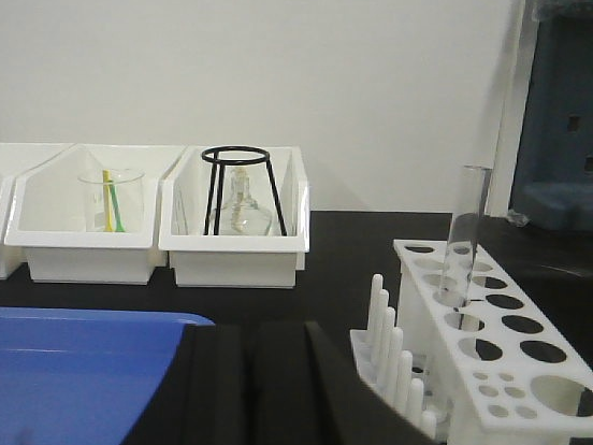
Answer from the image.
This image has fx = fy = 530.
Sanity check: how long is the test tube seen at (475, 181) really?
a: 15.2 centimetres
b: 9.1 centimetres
b: 9.1 centimetres
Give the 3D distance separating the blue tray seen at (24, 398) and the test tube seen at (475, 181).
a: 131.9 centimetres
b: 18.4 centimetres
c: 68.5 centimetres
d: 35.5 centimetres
d: 35.5 centimetres
